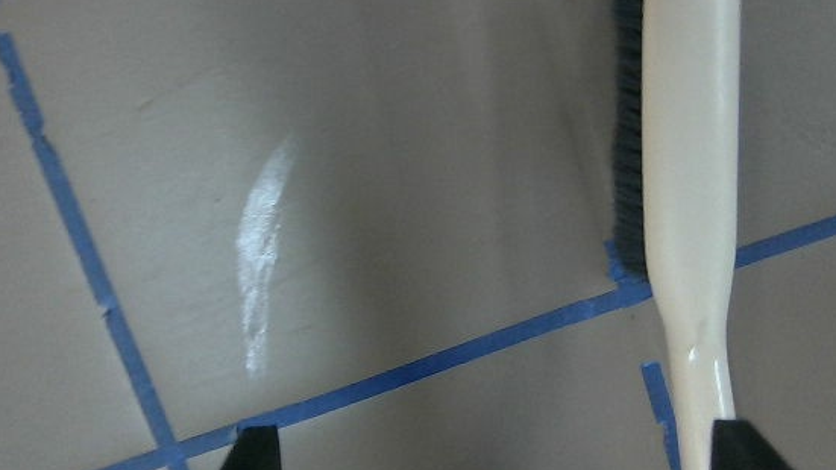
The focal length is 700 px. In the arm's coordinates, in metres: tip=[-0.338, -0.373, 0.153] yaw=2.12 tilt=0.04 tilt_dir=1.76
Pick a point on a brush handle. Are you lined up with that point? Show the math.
Brush handle: at (691, 28)
Going straight down, the gripper lands at: (451, 267)
Offset right in the image: about 0.091 m
Offset up in the image: about 0.101 m
Image right, in the arm's axes = (cos(yaw), sin(yaw)) = (cos(2.12), sin(2.12)) = (-0.522, 0.853)
Image up, in the arm's axes = (-sin(yaw), cos(yaw)) = (-0.853, -0.522)
Move = offset right * image right + offset up * image up = 0.091 * (-0.522, 0.853) + 0.101 * (-0.853, -0.522) = (-0.134, 0.025) m
New position = tip + move = (-0.338, -0.373) + (-0.134, 0.025) = (-0.472, -0.348) m
Length of the move = sqrt((-0.134)^2 + 0.025^2) = 0.136 m
Lined up (within 0.02 m)? 0.136 >= 0.02, so no
